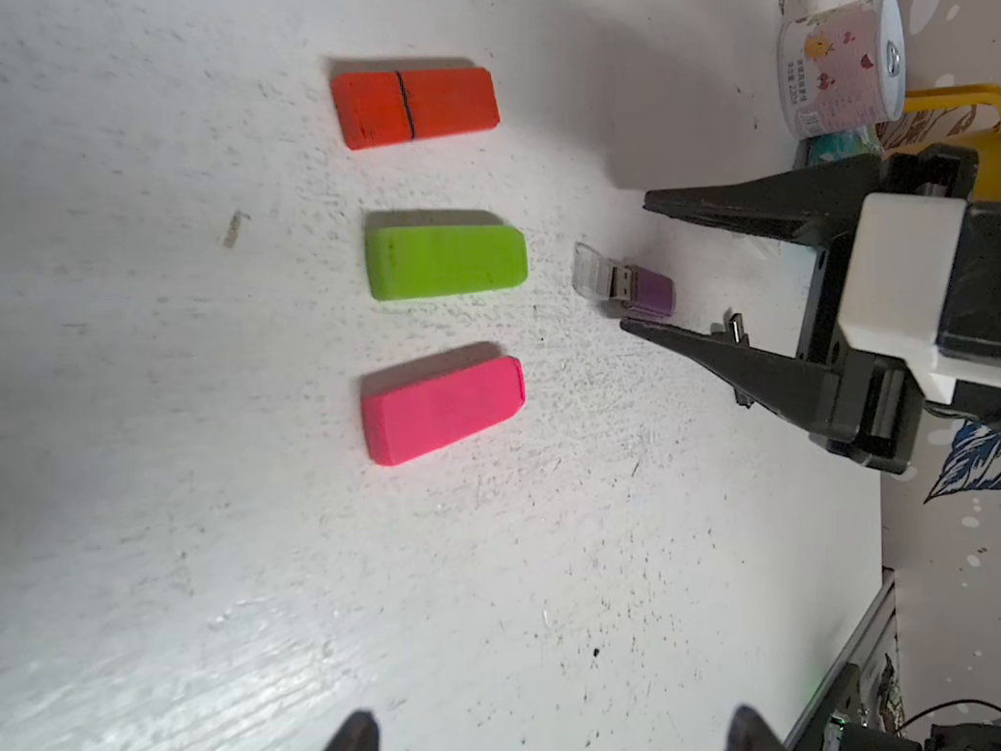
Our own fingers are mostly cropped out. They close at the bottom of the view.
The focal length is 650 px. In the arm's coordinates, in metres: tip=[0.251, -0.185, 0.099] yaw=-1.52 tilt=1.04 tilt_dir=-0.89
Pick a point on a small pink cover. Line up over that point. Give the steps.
Small pink cover: pixel (428, 415)
Where the gripper would land: (243, 626)
Error right in the image ≈ 0.044 m
Error up in the image ≈ 0.044 m
Image right, in the arm's axes = (cos(yaw), sin(yaw)) = (cos(-1.52), sin(-1.52)) = (0.051, -0.999)
Image up, in the arm's axes = (-sin(yaw), cos(yaw)) = (0.999, 0.051)
Move = error right × image right + error up × image up = 0.044 × (0.051, -0.999) + 0.044 × (0.999, 0.051) = (0.046, -0.042) m
New position = tip + move = (0.251, -0.185) + (0.046, -0.042) = (0.297, -0.227) m
Distance to move = √(0.046² + (-0.042)²) = 0.062 m
Already lined up (within 0.02 m)? 0.062 ≥ 0.02, so no
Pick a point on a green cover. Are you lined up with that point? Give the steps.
Green cover: pixel (421, 262)
Where the gripper would land: (243, 626)
Error right in the image ≈ 0.040 m
Error up in the image ≈ 0.083 m
Image right, in the arm's axes = (cos(yaw), sin(yaw)) = (cos(-1.52), sin(-1.52)) = (0.051, -0.999)
Image up, in the arm's axes = (-sin(yaw), cos(yaw)) = (0.999, 0.051)
Move = error right × image right + error up × image up = 0.040 × (0.051, -0.999) + 0.083 × (0.999, 0.051) = (0.085, -0.036) m
New position = tip + move = (0.251, -0.185) + (0.085, -0.036) = (0.336, -0.221) m
Distance to move = √(0.085² + (-0.036)²) = 0.092 m
Lined up (within 0.02 m)? 0.092 ≥ 0.02, so no
